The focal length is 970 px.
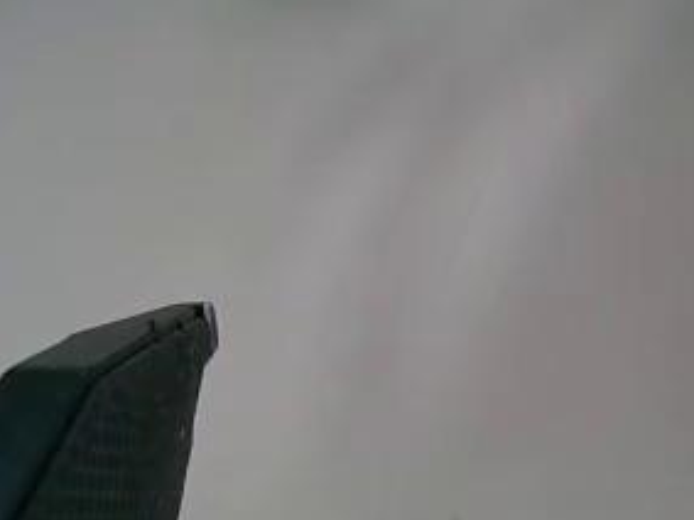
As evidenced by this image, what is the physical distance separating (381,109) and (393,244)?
0.035m

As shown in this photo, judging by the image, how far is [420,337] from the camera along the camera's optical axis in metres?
0.192

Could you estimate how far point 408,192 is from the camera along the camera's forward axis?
20.9 cm

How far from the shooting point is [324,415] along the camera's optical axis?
185 millimetres

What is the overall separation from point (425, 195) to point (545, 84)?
0.041 m

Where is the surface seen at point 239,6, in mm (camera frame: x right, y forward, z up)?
(-25, 236, 60)

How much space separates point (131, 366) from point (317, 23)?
163mm

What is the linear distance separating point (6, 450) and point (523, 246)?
0.144 m

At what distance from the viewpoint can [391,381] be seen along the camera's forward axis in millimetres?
187

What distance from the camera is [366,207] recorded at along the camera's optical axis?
0.681 ft

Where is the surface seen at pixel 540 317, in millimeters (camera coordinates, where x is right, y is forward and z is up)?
(39, 192, -11)

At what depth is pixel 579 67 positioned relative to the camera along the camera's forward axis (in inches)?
8.78

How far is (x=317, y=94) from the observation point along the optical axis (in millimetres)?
223

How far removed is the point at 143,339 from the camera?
88mm

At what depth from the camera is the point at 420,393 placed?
18.6 cm

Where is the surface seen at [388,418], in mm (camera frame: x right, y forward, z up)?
(8, 184, -29)

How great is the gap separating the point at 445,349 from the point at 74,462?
12.4 cm
